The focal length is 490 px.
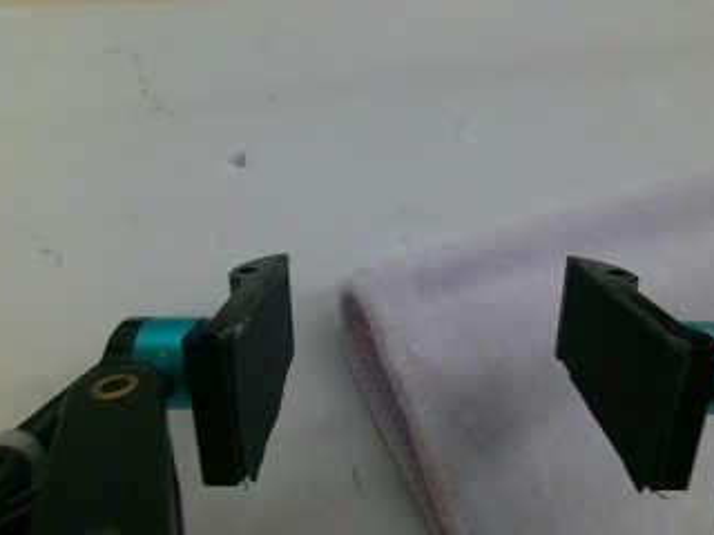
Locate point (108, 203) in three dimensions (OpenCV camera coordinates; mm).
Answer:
(-71, -18, 142)

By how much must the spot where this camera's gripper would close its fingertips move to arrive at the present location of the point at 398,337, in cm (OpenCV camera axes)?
(-0.4, 1.2, 1.8)

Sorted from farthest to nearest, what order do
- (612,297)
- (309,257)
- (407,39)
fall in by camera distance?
(407,39) > (309,257) > (612,297)

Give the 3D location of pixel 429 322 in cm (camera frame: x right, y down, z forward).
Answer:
(2.0, 1.5, 13.5)

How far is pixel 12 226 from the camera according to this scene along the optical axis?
133 millimetres

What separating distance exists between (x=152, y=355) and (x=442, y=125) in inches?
5.62

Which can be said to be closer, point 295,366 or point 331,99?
point 295,366

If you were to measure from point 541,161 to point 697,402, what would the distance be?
0.131 metres

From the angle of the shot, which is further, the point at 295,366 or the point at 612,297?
the point at 295,366

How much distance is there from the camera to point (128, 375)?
2.64 inches

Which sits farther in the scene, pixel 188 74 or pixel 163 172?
pixel 188 74

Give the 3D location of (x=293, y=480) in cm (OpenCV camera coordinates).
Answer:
(-1.4, 4.7, 10.8)

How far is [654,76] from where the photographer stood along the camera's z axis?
0.229 meters

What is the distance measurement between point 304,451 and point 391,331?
0.038 meters

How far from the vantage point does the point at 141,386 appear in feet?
0.213

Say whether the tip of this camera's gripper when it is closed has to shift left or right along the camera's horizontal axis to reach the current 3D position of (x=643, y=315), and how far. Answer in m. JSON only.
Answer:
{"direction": "right", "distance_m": 0.031}

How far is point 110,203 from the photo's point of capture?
0.142 meters

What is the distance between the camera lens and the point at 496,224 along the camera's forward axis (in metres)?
0.159

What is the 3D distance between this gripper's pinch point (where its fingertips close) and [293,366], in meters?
0.037

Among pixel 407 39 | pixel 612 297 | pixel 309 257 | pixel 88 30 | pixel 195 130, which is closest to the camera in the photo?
pixel 612 297

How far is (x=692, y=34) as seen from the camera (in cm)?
26.2

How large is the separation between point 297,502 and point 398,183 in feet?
0.333

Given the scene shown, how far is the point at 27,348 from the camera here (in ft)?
0.380

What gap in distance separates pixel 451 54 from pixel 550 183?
7.8cm

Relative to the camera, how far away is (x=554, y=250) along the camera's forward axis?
157 mm

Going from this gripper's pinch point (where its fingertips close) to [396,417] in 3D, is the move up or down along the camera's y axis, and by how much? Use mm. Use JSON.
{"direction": "down", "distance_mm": 30}

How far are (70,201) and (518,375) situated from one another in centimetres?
13.5
